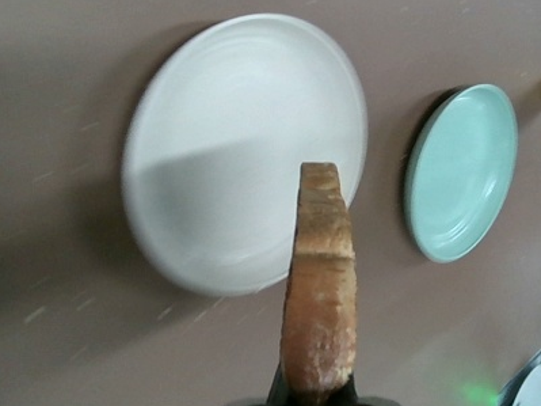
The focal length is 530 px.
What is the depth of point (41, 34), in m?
0.278
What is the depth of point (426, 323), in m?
0.653
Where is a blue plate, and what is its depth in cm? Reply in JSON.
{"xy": [461, 163], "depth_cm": 60.6}
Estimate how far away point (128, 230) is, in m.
0.338
